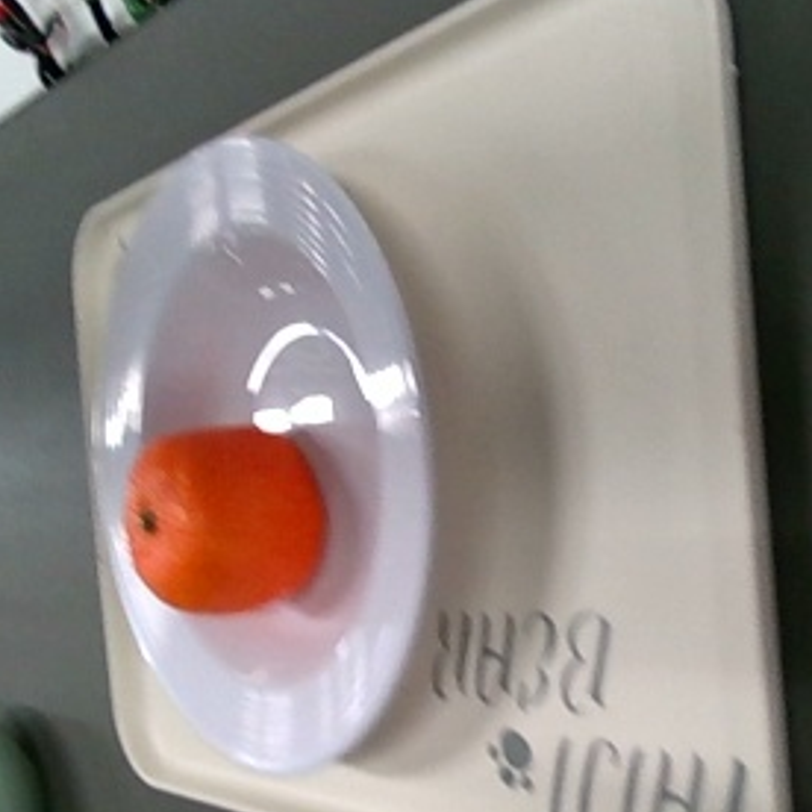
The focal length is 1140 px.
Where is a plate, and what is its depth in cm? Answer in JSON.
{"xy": [254, 310], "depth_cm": 44.1}
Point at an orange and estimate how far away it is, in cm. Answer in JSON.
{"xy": [222, 516], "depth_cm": 38.8}
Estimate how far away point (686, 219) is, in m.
0.297
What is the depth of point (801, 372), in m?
0.280
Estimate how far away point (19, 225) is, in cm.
61.3
